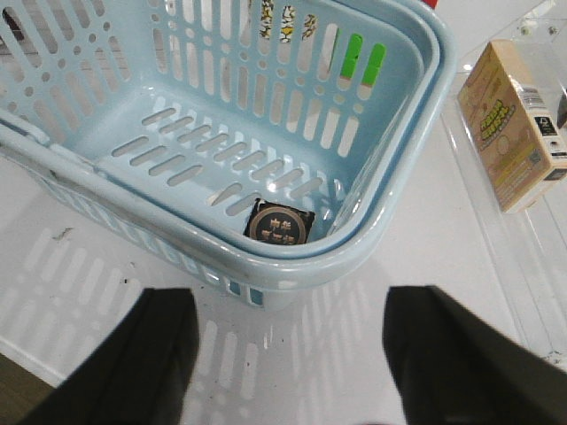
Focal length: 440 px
Question: For my depth test, please say which of the spot at 538,73 and the spot at 53,50 is the farther object.
Answer: the spot at 538,73

Question: Give the depth of the spot at 336,386 relative to the camera. (Unit: cm) A rough figure will do.
Answer: around 35 cm

Question: What depth would a depth sensor at the camera report for the spot at 433,232 in cm? A rough figure will do.
Answer: around 43 cm

Question: the depth at the spot at 555,251 in cm? A rough figure will do.
Answer: around 43 cm

Question: how far away is the spot at 53,50 from the spot at 233,60
(Unit: cm) A rough figure will do.
Answer: around 15 cm

